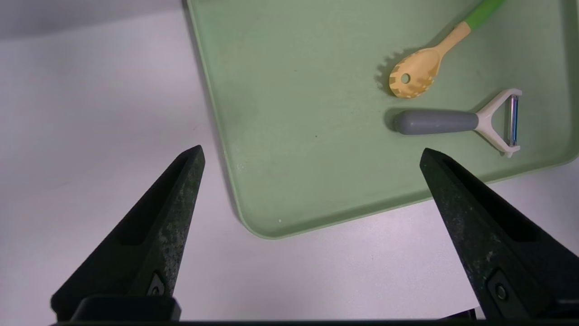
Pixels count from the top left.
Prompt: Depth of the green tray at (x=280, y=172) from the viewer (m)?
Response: 0.284 m

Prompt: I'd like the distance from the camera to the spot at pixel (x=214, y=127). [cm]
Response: 27.3 cm

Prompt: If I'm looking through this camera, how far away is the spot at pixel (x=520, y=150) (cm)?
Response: 31.5 cm

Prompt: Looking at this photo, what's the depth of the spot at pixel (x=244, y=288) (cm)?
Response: 28.9 cm

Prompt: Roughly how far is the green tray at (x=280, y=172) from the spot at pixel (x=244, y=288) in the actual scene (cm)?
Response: 12.1 cm

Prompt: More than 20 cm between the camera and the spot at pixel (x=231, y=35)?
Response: yes

